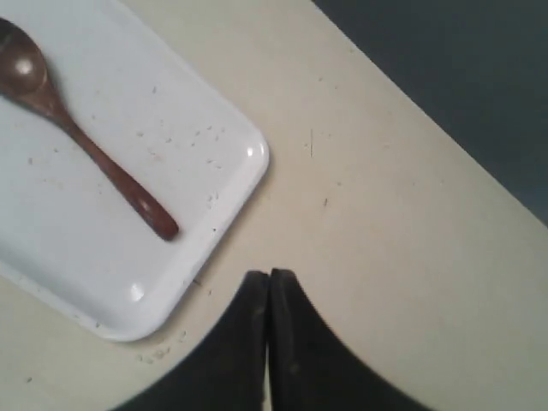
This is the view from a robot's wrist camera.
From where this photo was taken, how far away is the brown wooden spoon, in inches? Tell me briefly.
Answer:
Roughly 10.5 inches from the viewpoint.
